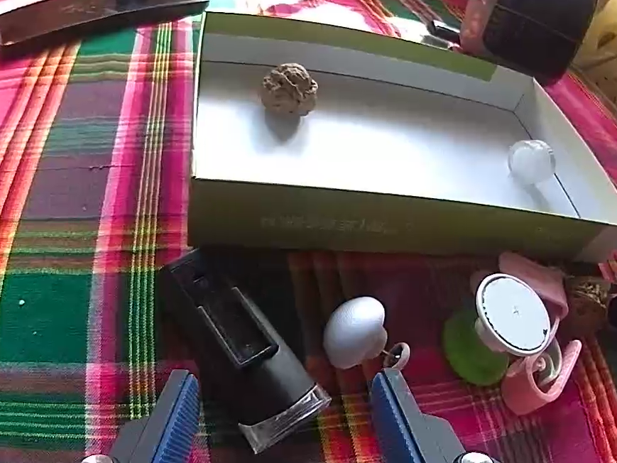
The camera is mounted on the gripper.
- the white egg-shaped knob at pixel [353, 335] aperture needed: 2.2 cm
- range to the white egg-shaped knob at pixel [353, 335]: 13.7 cm
